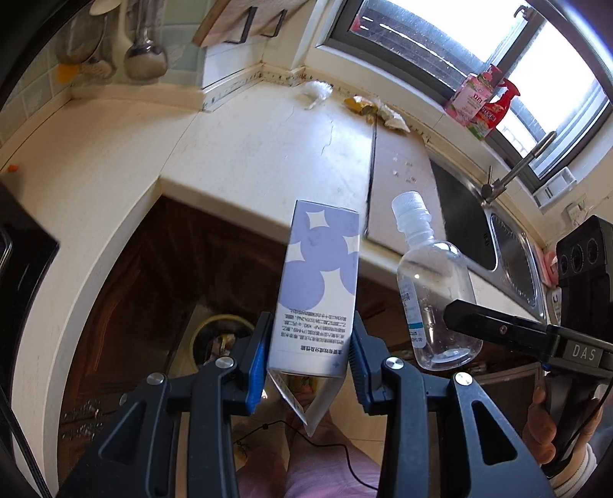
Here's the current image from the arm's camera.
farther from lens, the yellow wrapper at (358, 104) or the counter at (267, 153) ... the yellow wrapper
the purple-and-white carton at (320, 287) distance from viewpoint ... 4.3 in
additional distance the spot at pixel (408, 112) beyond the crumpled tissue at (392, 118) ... 3.0 in
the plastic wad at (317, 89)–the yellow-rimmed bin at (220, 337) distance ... 32.8 in
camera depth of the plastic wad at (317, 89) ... 18.0 in
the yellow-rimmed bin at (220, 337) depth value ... 31.0 in
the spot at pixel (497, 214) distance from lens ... 24.1 in
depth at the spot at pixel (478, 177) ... 25.4 in
